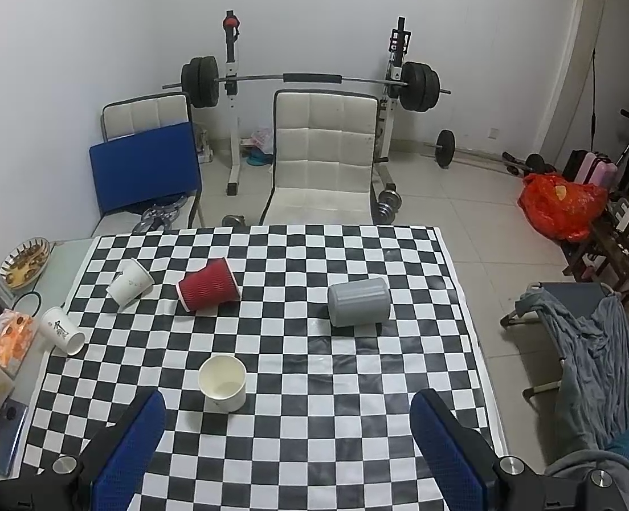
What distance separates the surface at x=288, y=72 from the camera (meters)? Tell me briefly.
The depth is 2.16 m.
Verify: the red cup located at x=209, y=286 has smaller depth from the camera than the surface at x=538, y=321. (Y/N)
Y
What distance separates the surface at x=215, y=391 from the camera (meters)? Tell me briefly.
The depth is 0.50 m.
